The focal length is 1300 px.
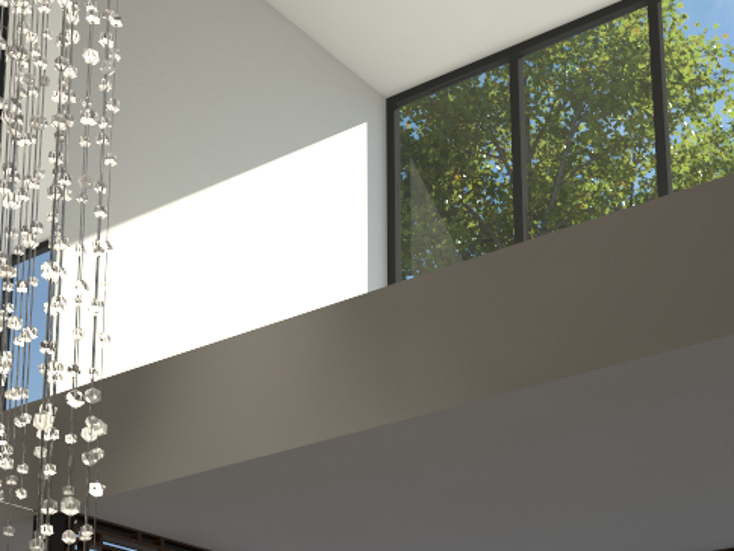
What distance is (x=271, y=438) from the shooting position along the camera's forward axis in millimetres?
4726

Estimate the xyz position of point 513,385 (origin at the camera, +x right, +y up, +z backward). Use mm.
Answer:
(458, -334, -4149)

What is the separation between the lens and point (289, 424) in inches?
185

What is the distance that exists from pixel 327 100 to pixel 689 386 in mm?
4176

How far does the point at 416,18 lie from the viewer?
773 centimetres

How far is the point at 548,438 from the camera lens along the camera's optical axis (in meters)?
4.52

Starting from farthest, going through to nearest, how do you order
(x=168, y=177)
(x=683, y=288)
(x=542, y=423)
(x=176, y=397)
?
(x=168, y=177)
(x=176, y=397)
(x=542, y=423)
(x=683, y=288)

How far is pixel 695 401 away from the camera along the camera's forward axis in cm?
420

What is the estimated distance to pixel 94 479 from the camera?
5243 mm

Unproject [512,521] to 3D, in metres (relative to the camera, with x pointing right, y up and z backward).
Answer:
(0.60, -1.01, -5.45)

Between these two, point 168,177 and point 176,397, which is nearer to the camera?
point 176,397

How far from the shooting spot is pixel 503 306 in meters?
4.29

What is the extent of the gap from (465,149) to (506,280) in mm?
3635

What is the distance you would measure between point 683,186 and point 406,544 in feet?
7.97

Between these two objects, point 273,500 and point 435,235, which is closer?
point 273,500

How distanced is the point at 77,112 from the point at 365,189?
6.92ft

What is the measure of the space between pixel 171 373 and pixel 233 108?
7.57ft

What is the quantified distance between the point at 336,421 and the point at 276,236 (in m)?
2.68

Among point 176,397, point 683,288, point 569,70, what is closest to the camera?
point 683,288

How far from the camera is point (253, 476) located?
16.2 ft

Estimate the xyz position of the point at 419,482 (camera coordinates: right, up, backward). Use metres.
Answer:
(0.19, -0.77, -4.98)

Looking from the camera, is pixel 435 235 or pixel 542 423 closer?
pixel 542 423

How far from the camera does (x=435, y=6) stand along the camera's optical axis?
7636 millimetres
